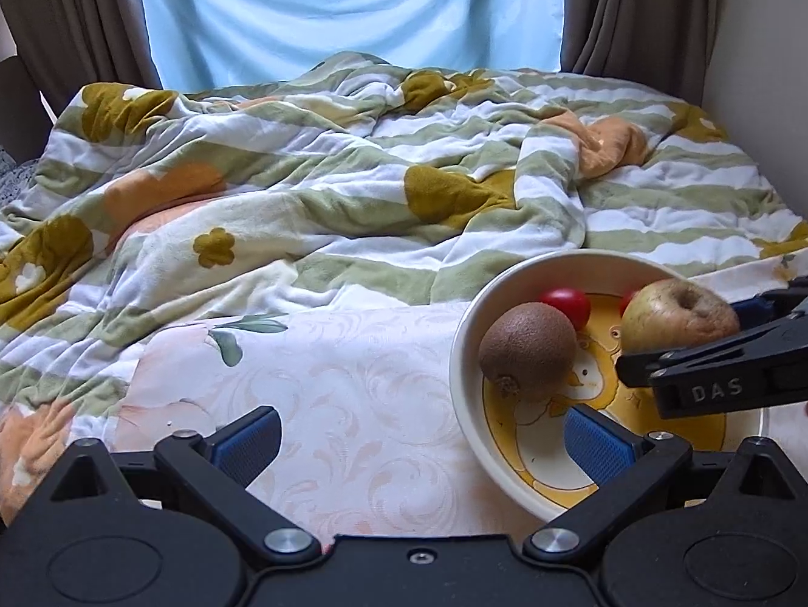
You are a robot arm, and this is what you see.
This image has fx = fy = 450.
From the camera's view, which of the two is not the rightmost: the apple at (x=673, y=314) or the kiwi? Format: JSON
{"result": "the kiwi"}

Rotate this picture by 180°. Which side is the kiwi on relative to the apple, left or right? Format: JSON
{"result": "right"}

